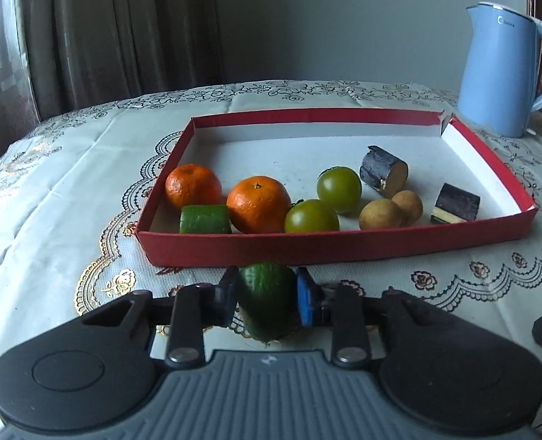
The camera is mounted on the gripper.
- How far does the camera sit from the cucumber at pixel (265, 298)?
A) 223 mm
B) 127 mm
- B
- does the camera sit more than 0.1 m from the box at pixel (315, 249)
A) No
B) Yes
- B
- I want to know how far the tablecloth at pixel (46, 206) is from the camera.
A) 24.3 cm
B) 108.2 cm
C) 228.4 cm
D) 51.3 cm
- A
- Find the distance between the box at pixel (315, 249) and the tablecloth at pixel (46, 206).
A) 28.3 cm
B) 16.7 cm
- A
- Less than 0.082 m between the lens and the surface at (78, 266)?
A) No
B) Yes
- A
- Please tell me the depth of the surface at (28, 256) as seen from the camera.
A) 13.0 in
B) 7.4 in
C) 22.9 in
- B
